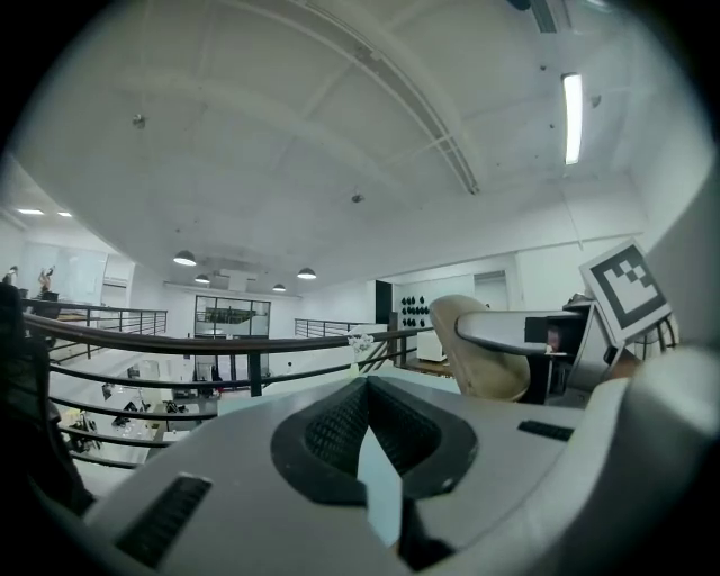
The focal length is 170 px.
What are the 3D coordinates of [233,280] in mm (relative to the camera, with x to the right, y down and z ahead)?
(-4668, -343, 5308)

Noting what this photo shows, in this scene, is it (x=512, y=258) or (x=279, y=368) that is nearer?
(x=512, y=258)

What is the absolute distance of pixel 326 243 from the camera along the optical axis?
4962 millimetres

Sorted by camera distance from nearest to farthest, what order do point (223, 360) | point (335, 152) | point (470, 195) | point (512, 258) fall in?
point (335, 152), point (470, 195), point (512, 258), point (223, 360)

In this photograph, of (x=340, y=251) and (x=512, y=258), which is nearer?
(x=512, y=258)

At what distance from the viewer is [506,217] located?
212.9 centimetres

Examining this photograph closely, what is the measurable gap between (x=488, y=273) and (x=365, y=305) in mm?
3589

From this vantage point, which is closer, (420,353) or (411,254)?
(420,353)

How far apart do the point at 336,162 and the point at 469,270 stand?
12.895 ft

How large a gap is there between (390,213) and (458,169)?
1766mm

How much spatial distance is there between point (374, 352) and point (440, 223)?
2.969 m

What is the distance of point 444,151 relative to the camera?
1.798m

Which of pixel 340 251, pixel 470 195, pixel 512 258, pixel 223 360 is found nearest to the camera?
pixel 470 195

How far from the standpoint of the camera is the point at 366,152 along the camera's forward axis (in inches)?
86.43

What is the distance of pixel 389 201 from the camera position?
10.892 feet

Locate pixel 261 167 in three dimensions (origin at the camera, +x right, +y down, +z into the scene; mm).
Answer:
(-1723, -2114, 2285)

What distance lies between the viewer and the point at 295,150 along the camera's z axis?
2090mm

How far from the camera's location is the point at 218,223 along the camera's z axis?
11.519 feet

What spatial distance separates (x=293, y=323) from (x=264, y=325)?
1.257 meters

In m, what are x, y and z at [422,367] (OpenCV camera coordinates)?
(0.516, 0.664, 1.341)

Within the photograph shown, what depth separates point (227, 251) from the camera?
15.786ft

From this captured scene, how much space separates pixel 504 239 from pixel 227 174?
192.51 inches

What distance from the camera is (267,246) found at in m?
4.914
